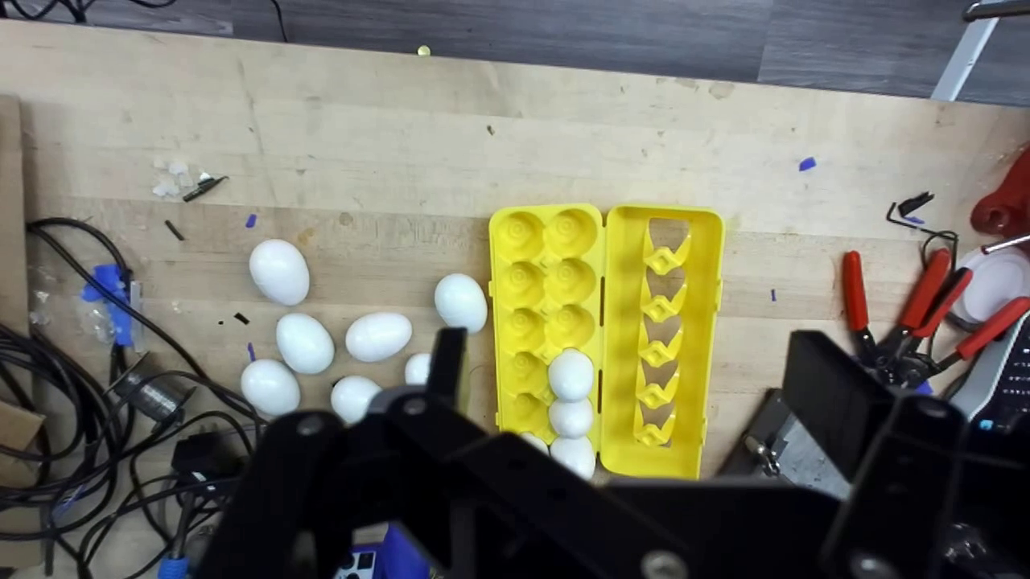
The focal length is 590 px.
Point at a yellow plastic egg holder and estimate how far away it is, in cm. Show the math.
Position in the image: (645, 340)
Endpoints: (495, 334), (712, 343)
Size in pixels = √((712 − 495)² + (343 − 334)²) = 217 px
True size ≈ 20.4 cm
Depth = focal length × true size ÷ size in pixels = 590 × 20.4 ÷ 217 = 55.5 cm
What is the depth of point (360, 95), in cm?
49.9
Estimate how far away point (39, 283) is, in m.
0.522
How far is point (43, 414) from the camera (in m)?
0.560
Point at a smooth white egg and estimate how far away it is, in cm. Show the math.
Position in the image: (459, 298)
Endpoints: (434, 303), (486, 303)
Size in pixels = 486 − 434 = 52 px
True size ≈ 4.7 cm
Depth = focal length × true size ÷ size in pixels = 590 × 4.7 ÷ 52 = 53.3 cm
